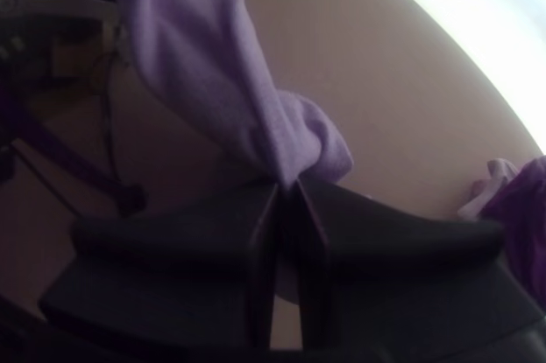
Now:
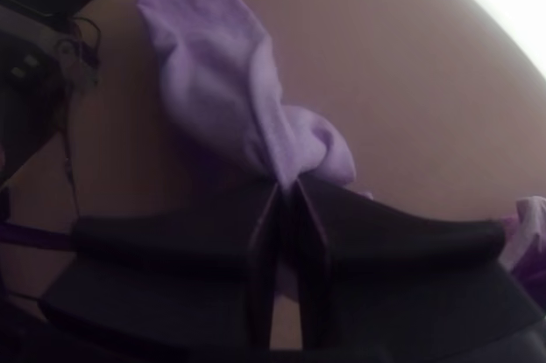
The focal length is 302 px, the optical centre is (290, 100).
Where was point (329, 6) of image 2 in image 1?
[354, 31]
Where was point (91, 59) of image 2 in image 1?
hidden
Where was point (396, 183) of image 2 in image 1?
[404, 150]
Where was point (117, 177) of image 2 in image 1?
[168, 137]
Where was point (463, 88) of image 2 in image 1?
[446, 95]
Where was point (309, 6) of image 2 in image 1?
[339, 28]
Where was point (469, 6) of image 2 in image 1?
[450, 44]
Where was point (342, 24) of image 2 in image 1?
[363, 44]
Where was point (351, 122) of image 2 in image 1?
[372, 109]
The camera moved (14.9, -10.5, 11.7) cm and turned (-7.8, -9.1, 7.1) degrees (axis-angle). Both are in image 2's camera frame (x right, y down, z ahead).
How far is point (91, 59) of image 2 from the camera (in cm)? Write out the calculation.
Same point in image 1: hidden, so can't triangulate
Depth by eye ≈ 50.9 cm
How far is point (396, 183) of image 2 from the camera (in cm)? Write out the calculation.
Same point in image 1: (404, 150)
Lens distortion: too large to triangulate
Depth by eye ≈ 33.4 cm
